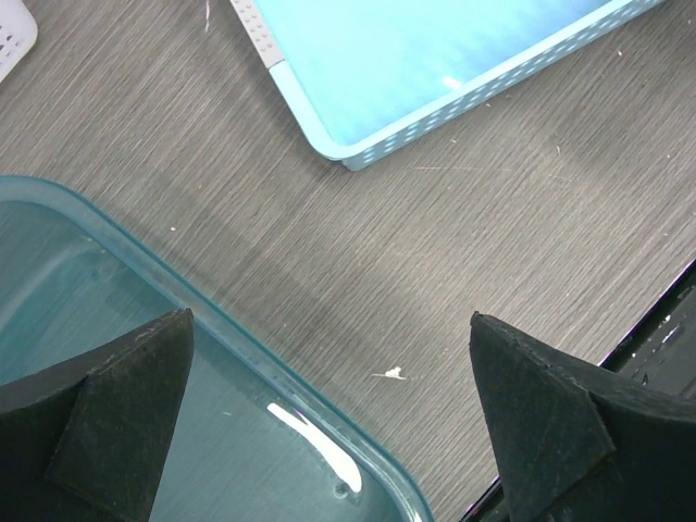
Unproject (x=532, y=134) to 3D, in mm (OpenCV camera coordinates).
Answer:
(127, -87, 325)

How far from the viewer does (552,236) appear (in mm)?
322

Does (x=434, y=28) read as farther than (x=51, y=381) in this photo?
Yes

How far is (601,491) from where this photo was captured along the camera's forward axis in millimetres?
76

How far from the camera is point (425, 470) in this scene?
1.052 ft

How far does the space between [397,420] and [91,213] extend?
233mm

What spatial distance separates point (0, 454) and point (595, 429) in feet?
0.30

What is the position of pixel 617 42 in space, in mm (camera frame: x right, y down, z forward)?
(184, -150, 324)

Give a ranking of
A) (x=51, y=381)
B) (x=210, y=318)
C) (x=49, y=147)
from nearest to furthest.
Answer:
(x=51, y=381) → (x=210, y=318) → (x=49, y=147)

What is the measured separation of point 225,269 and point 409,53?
0.20 meters

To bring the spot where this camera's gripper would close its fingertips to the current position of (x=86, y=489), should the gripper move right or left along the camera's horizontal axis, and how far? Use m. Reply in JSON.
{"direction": "left", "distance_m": 0.043}

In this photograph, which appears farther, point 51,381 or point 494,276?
point 494,276

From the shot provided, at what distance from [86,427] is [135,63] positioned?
1.092 feet

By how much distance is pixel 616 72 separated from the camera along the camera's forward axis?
323 millimetres

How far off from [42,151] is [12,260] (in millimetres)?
85

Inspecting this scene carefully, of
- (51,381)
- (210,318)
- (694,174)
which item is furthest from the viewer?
(694,174)

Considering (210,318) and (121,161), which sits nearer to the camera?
(210,318)

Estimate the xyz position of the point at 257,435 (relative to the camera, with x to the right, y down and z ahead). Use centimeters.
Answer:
(-6.4, 12.3, 32.8)

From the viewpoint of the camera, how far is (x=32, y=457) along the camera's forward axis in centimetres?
7.0

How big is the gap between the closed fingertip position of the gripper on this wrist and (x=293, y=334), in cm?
18.6

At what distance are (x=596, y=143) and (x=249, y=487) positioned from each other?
0.34m

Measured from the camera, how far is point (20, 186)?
26.2 cm

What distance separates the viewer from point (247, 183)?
336 millimetres

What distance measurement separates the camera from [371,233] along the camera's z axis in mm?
329

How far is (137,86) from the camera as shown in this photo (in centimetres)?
34.3

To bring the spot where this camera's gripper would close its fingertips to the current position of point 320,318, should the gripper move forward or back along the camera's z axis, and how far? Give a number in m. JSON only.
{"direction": "forward", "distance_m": 0.180}

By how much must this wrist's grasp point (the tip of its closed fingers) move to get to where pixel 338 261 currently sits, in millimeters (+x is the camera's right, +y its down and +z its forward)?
(-1, -18, 180)
